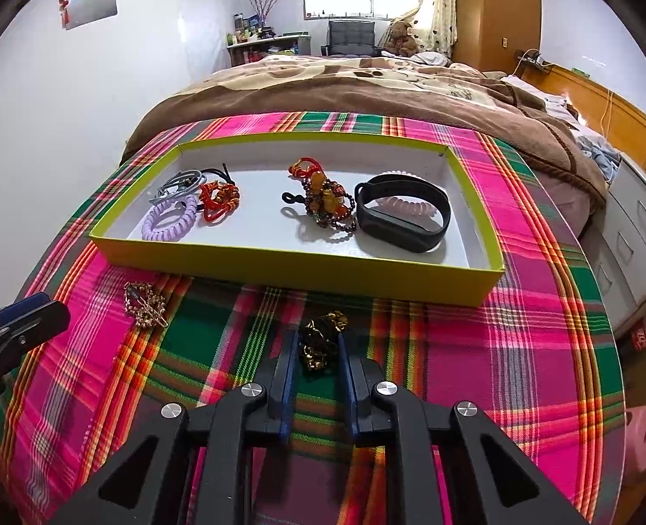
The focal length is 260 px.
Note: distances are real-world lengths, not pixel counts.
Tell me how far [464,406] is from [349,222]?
13.9 cm

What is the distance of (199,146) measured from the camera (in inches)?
9.53

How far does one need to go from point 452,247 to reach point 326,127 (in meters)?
0.235

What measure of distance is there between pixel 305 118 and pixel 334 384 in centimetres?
34.6

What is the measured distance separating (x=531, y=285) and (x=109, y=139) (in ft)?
5.865

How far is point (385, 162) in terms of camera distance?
0.741 feet

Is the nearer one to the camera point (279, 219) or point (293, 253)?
point (293, 253)

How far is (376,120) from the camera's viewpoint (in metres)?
0.332

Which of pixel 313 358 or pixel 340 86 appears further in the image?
pixel 340 86

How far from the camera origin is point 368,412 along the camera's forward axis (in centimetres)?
6.7

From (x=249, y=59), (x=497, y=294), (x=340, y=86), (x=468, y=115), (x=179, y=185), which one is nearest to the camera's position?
(x=497, y=294)

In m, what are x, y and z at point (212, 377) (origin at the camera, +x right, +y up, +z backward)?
(-0.056, -0.058, -0.116)

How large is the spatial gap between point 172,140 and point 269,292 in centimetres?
35.5

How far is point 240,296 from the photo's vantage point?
0.484 ft

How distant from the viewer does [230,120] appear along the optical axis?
36.5 cm

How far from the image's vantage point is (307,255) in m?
0.122

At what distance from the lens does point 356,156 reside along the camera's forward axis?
0.229m

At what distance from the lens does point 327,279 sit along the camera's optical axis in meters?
0.135

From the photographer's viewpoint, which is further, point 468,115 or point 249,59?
point 249,59

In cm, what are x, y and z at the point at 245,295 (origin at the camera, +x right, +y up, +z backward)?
(-4.5, -1.9, -14.8)

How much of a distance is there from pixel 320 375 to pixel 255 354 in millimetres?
35

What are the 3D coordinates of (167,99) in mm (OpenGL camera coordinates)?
(-549, 596, -691)

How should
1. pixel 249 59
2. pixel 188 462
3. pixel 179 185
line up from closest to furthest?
pixel 188 462 < pixel 179 185 < pixel 249 59
